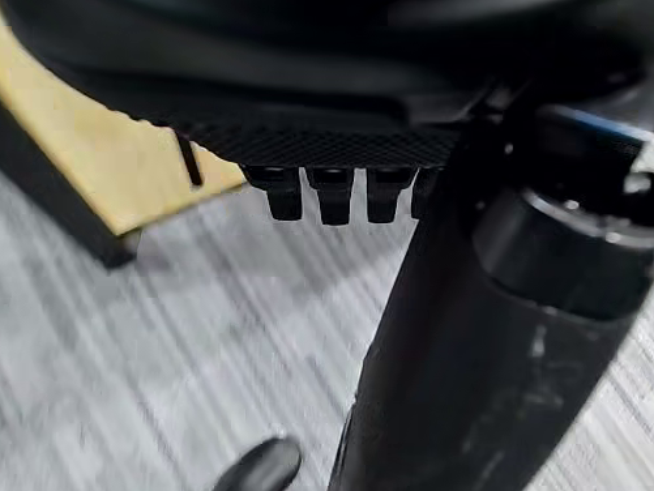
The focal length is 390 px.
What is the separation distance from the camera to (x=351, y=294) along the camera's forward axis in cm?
67.3

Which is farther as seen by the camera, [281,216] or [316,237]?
[316,237]

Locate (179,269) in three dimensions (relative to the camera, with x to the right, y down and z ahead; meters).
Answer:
(-0.234, 0.041, 0.662)

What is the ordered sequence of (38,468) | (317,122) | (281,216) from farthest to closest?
(38,468)
(281,216)
(317,122)

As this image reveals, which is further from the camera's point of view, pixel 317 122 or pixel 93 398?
pixel 93 398

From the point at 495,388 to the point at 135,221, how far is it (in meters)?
0.665

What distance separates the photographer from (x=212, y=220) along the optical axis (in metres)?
0.696

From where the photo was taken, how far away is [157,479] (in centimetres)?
55.7

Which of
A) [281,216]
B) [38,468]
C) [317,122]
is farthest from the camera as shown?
[38,468]

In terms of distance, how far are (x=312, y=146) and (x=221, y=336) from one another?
60.1cm

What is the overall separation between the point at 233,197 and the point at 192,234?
93 millimetres

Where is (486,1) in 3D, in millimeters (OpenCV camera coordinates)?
(17, -25, 42)

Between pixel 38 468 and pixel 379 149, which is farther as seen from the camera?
pixel 38 468

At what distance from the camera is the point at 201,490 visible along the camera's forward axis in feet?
1.824

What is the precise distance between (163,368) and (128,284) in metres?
0.144

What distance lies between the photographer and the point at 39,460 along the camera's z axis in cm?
55.8

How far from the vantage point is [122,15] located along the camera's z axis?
47mm

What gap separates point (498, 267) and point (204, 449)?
0.639 m

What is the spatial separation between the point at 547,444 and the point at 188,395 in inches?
24.75

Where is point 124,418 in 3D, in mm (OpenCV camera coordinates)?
(-287, 249, 582)

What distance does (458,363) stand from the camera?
0.159 feet

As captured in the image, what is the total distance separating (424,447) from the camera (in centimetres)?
5.6

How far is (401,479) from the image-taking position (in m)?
0.061
